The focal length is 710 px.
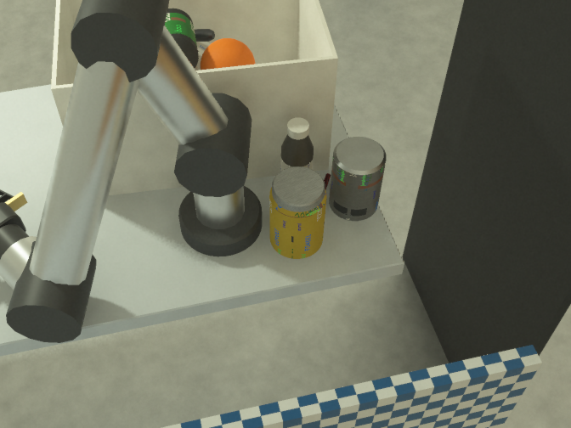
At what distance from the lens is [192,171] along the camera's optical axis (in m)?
0.893

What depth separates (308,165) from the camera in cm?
101.7

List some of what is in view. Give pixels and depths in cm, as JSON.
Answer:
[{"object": "can", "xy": [356, 177], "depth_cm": 98.6}, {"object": "jar", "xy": [297, 212], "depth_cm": 93.9}]

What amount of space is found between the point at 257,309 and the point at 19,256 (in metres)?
1.059

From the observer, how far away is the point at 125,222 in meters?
1.057

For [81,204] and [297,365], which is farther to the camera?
[297,365]

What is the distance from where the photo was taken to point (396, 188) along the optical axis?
216.9 centimetres

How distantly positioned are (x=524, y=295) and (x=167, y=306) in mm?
716

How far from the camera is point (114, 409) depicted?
1712mm

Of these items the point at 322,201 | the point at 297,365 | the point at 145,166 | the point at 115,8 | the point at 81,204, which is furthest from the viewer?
the point at 297,365

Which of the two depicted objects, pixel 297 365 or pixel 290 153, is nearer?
pixel 290 153

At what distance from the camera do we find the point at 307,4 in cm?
110.4

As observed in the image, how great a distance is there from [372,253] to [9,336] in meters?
0.511

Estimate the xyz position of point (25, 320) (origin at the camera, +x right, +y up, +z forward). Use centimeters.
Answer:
(-31.8, -13.1, 86.3)

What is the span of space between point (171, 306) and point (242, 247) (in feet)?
0.432

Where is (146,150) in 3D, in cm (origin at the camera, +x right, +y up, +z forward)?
(-20.2, 9.2, 103.1)

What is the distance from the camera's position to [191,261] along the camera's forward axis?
3.329ft

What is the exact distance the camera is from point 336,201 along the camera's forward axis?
3.434ft
